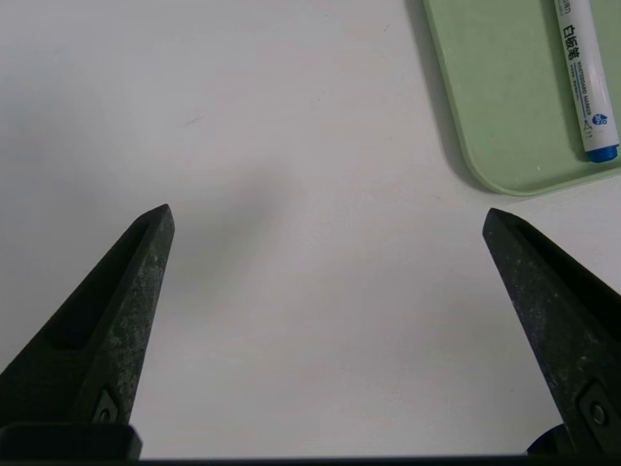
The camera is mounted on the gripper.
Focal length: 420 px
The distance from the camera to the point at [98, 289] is 8.6 centimeters.
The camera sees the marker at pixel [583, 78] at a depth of 23.9 centimeters.
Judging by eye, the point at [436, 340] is 25.4 centimeters from the camera.
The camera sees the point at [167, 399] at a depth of 25.0 centimeters.
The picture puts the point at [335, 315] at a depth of 25.2 centimeters.
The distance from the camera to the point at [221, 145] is 24.9 centimeters.
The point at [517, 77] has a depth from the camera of 25.0 centimeters.
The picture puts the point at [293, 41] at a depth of 25.0 centimeters.
